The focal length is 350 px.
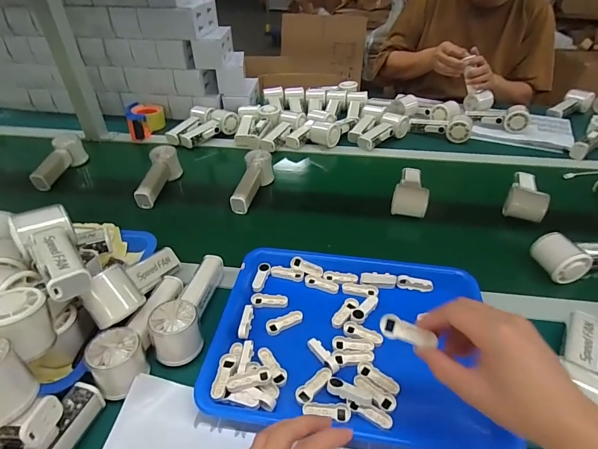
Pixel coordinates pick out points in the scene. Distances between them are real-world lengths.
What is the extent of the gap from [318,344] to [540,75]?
116.4 cm

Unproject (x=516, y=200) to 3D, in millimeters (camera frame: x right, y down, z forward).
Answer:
(391, -44, 634)

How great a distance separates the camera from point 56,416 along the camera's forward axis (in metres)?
0.339

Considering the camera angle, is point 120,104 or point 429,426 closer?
point 429,426

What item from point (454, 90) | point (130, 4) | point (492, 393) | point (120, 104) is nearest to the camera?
point (492, 393)

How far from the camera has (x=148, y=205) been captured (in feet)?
2.221

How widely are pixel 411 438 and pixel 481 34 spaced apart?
3.847 ft

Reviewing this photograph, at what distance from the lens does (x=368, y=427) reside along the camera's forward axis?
0.368m

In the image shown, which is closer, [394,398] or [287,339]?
[394,398]

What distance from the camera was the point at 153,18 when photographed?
850 mm

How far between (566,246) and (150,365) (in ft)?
1.968

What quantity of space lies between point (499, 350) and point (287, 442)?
17.1 cm

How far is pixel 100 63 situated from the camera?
0.933m

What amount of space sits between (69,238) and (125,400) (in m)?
0.200

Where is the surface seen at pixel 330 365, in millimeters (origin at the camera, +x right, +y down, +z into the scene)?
(36, 163, 409)

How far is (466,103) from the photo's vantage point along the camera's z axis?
3.290 ft

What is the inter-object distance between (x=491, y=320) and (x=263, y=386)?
9.87 inches

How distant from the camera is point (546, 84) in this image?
1.107 metres

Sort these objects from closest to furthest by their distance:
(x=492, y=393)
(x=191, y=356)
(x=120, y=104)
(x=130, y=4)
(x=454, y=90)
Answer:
(x=492, y=393)
(x=191, y=356)
(x=130, y=4)
(x=120, y=104)
(x=454, y=90)

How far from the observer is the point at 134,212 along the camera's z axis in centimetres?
93.2

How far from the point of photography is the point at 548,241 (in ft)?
1.754

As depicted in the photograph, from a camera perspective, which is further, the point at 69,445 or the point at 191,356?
the point at 191,356

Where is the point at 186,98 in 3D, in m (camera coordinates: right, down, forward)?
(-0.307, -0.343, 0.967)
